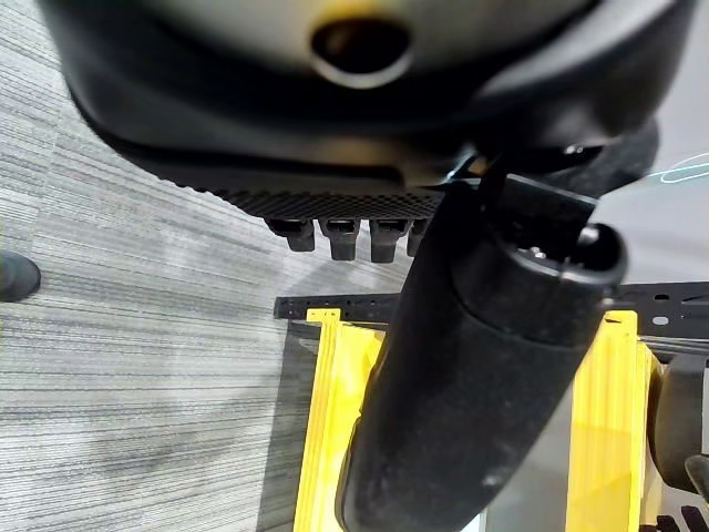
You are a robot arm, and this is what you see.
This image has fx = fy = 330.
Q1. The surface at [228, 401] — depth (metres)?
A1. 0.636

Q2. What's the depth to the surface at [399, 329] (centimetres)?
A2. 8.2

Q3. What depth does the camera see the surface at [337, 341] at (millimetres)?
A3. 566

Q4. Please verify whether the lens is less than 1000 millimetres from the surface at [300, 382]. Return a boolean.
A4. True

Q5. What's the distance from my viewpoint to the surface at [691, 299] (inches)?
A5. 11.8

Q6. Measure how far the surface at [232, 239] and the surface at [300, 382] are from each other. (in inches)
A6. 13.5

